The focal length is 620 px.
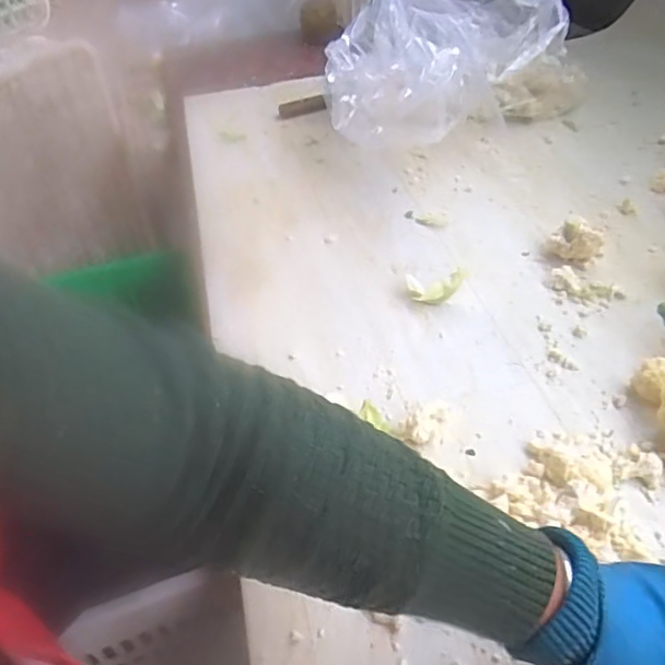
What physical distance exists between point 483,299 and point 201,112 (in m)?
0.796

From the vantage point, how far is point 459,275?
0.724 meters

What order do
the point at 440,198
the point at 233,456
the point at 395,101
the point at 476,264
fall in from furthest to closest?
the point at 395,101 > the point at 440,198 > the point at 476,264 > the point at 233,456

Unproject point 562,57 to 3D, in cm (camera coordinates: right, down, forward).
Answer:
(39.5, -47.4, 105.3)

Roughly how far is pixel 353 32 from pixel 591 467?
2.532ft

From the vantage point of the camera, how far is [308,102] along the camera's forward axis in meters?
1.170

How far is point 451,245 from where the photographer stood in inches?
32.35

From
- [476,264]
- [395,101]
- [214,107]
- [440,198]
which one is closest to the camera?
[476,264]

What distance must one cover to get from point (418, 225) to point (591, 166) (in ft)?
0.989

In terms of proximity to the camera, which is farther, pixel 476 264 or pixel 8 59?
pixel 8 59

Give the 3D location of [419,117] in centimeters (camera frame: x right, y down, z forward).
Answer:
(14.4, -35.8, 101.9)

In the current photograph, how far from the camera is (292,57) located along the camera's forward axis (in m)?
1.500

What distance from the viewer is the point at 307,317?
28.69 inches

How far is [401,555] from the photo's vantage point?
321 millimetres

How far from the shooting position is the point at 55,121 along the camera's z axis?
3.675ft

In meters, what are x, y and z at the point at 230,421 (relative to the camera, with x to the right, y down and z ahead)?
(-0.051, 0.043, 0.308)

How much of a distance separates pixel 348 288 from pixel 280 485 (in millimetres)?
475

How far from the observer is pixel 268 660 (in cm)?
43.8

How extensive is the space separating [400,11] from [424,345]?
56.9 centimetres

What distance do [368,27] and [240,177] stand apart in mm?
312

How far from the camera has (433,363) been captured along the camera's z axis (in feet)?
2.138

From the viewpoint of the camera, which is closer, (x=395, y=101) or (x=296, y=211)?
(x=296, y=211)

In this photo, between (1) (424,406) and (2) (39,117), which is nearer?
(1) (424,406)
